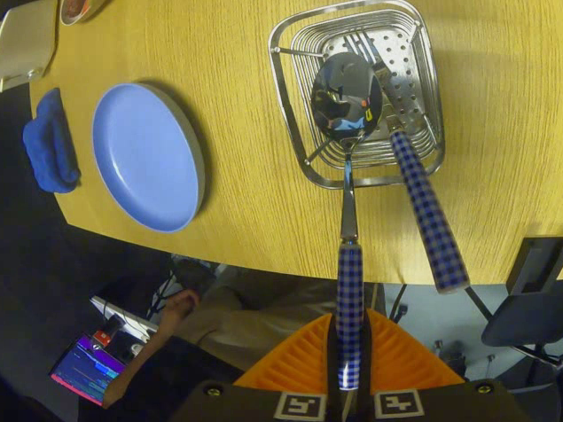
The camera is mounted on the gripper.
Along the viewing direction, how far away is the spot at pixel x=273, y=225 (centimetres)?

Looks like 32.0 cm.

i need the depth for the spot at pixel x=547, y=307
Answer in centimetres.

I'd estimate 41.5 cm.

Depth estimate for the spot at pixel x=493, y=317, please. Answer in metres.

I'd say 0.503 m.

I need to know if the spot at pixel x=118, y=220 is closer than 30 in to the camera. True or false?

true

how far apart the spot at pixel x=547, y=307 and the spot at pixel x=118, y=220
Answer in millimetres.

920 mm

